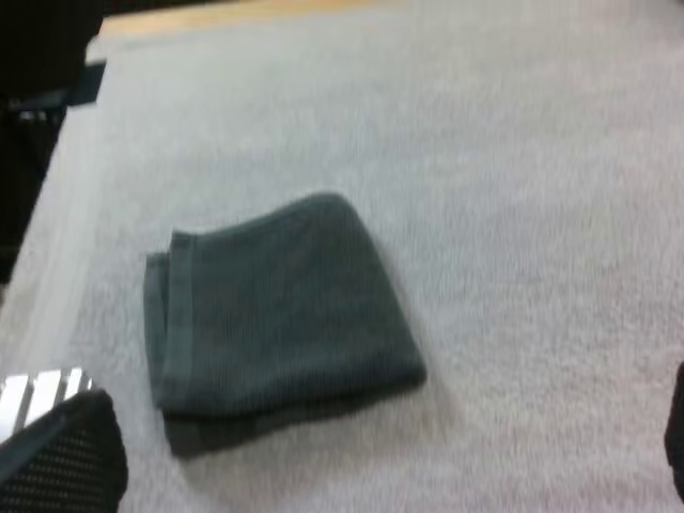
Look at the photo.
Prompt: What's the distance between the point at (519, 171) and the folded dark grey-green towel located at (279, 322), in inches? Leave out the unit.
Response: 7.8

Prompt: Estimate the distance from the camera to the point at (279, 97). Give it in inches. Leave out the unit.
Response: 20.8

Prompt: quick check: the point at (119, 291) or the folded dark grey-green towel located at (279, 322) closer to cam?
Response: folded dark grey-green towel located at (279, 322)

